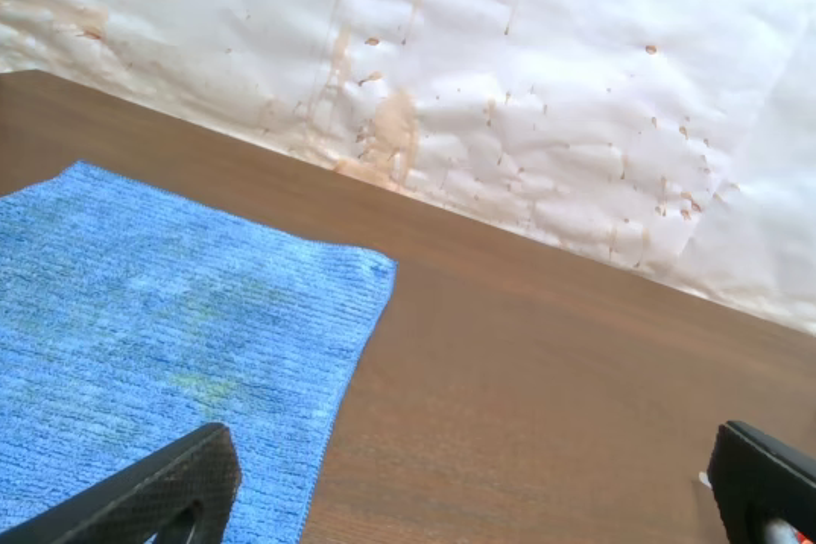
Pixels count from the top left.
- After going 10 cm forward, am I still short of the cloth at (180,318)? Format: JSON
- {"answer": true}
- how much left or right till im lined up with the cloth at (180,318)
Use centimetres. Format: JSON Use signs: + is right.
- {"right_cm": -19.9}
